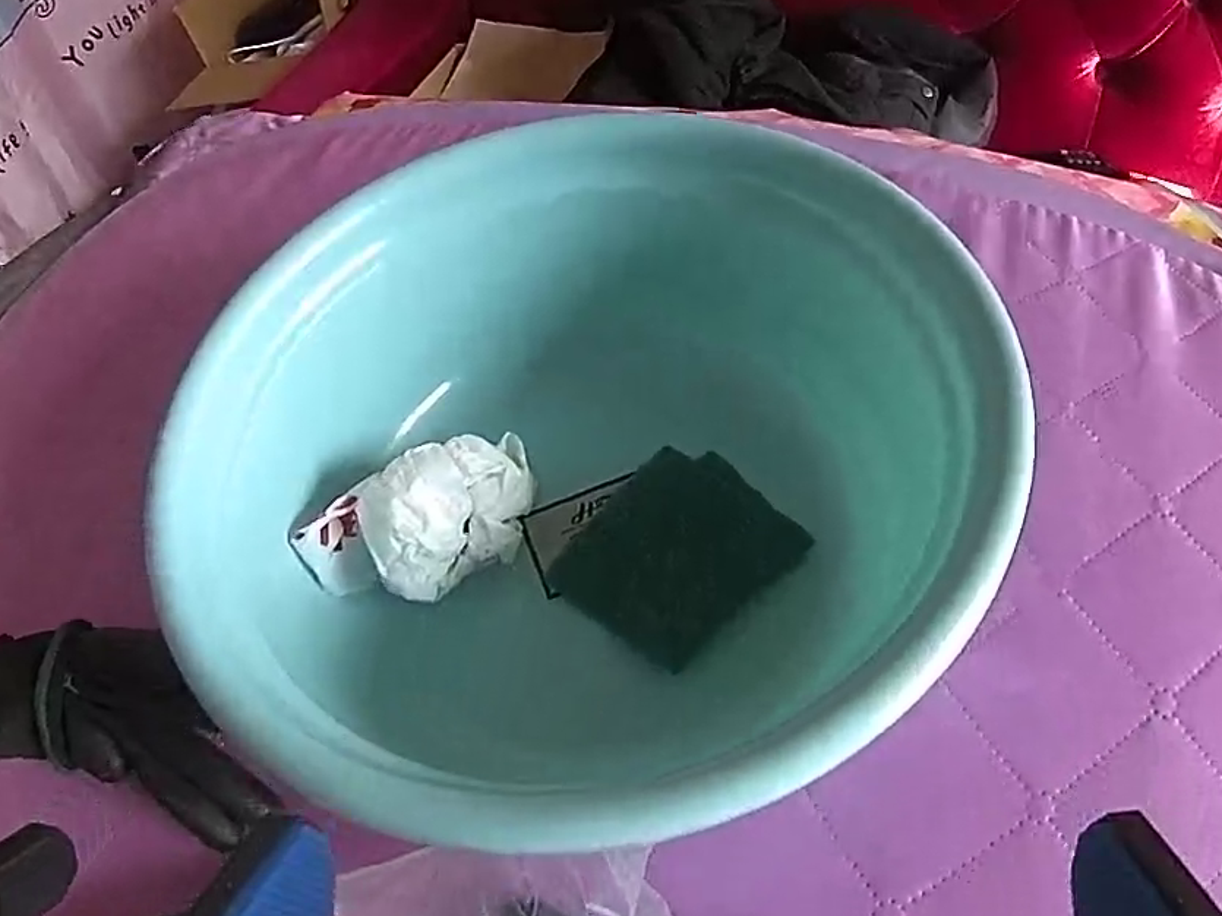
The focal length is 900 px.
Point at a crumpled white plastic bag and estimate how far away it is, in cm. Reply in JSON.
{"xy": [441, 514], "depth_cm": 29.1}
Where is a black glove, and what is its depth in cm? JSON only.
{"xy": [103, 707], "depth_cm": 27.6}
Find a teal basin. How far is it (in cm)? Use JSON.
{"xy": [959, 363], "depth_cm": 26.4}
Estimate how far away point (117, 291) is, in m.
0.418
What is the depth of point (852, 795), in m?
0.282
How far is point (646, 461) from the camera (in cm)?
33.6
